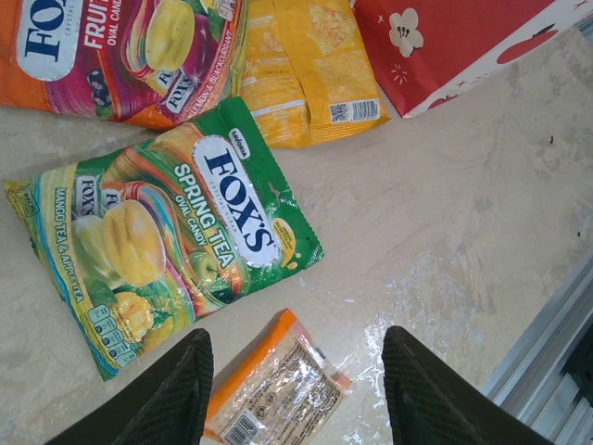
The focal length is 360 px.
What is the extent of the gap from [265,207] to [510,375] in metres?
0.284

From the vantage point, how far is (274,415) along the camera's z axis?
0.244m

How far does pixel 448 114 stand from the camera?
371 mm

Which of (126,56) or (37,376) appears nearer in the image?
(37,376)

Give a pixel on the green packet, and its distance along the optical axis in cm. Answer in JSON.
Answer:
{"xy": [177, 241], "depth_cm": 22.6}

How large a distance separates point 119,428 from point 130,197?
0.188m

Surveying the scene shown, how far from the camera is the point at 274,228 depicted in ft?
0.873

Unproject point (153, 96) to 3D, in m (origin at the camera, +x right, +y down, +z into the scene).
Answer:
(-0.097, -0.085, 0.249)

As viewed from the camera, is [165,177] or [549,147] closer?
[165,177]

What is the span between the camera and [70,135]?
24.7 centimetres

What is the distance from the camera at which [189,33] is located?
254mm

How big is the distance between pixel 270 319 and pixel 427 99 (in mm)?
232

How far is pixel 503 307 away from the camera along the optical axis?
349 millimetres

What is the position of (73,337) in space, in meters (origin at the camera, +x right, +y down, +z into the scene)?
(-0.139, 0.074, 0.226)

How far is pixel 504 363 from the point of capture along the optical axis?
0.338 m

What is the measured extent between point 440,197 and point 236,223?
20.7 centimetres

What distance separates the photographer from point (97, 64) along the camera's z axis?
0.779ft
